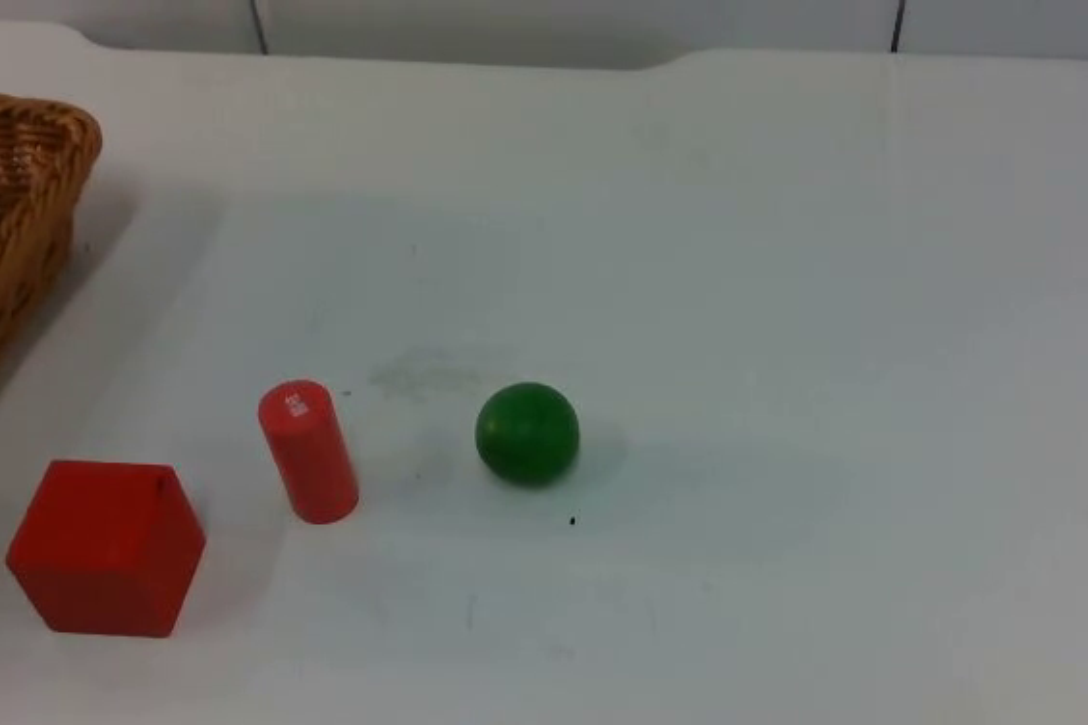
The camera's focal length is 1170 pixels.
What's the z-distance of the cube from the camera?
428 millimeters.

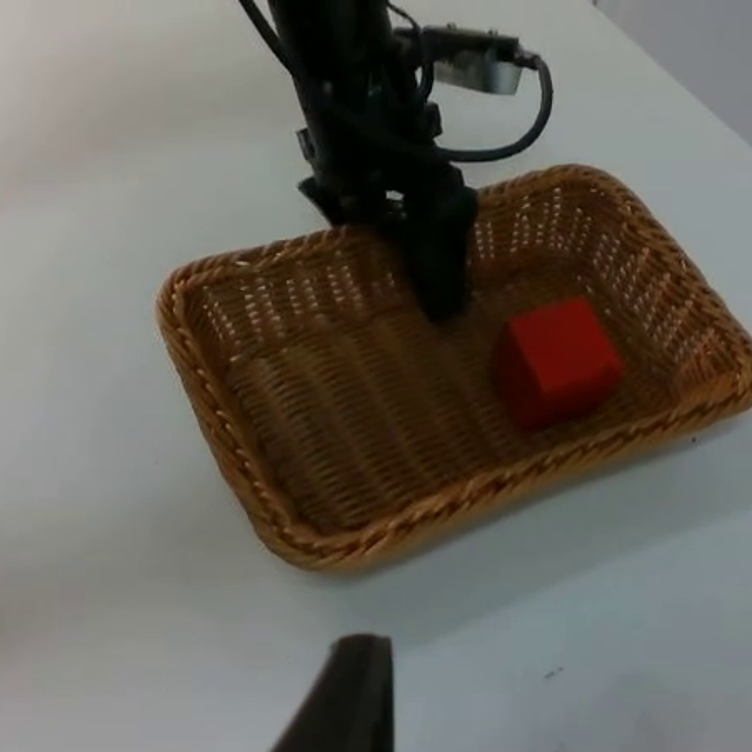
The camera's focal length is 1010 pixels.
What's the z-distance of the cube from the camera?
538 millimeters.

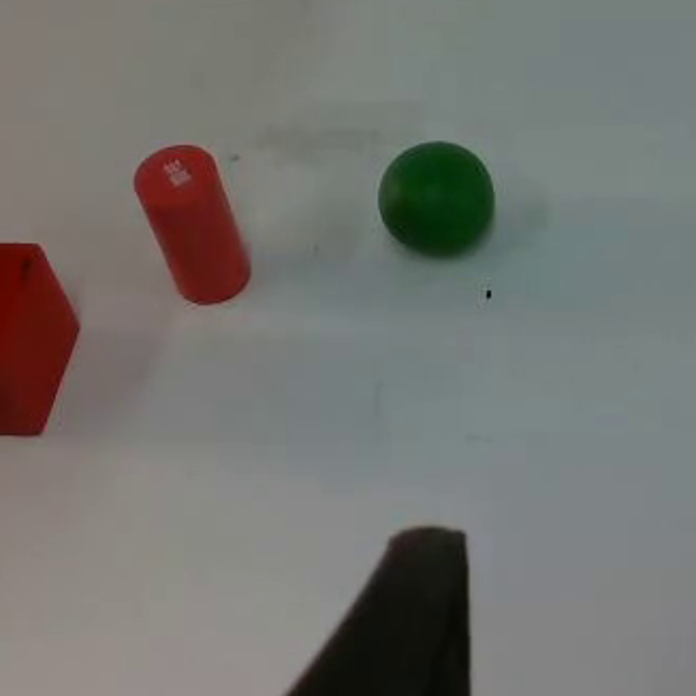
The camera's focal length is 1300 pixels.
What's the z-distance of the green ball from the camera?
481 millimeters.

